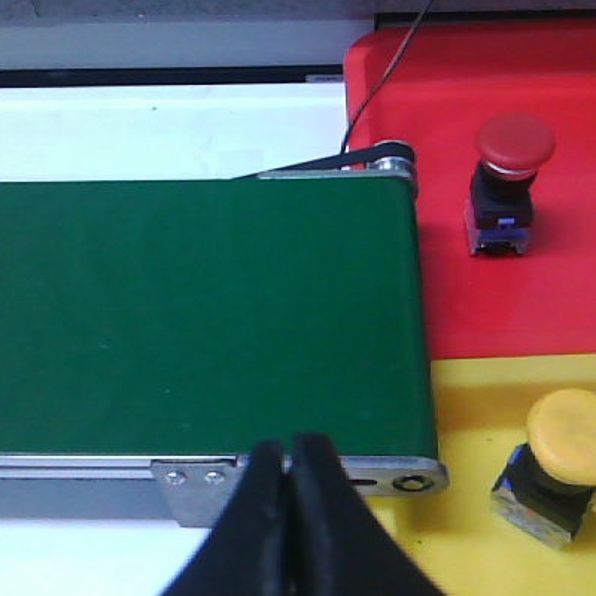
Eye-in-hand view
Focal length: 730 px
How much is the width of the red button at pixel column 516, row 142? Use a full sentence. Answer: Width-wise, the red button at pixel column 516, row 142 comes in at 3.6 centimeters.
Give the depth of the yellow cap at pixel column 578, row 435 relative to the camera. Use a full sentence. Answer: The yellow cap at pixel column 578, row 435 lies at roughly 26.7 centimeters from the camera.
